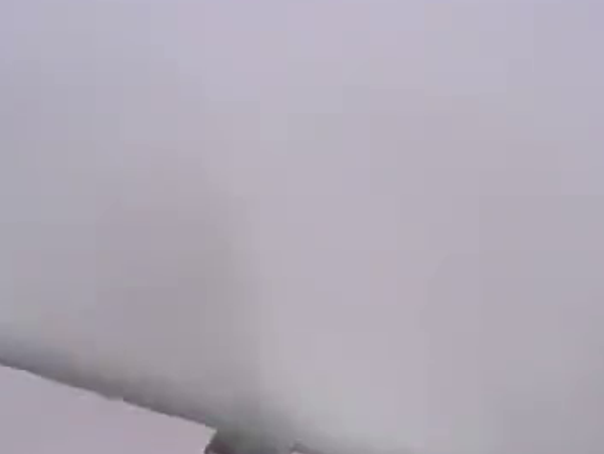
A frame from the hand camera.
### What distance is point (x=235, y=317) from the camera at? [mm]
535 millimetres from the camera.

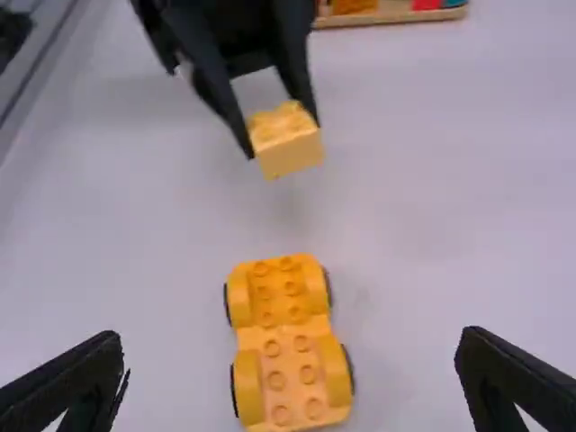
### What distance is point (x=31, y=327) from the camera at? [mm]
220 millimetres from the camera.

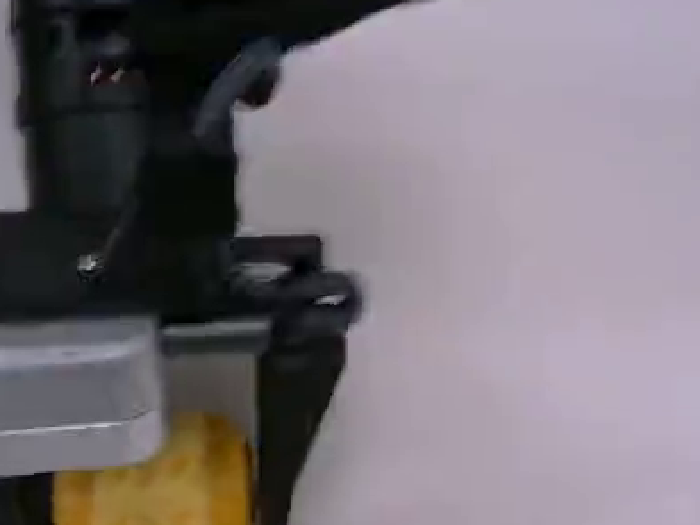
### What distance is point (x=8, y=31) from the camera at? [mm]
329 millimetres from the camera.

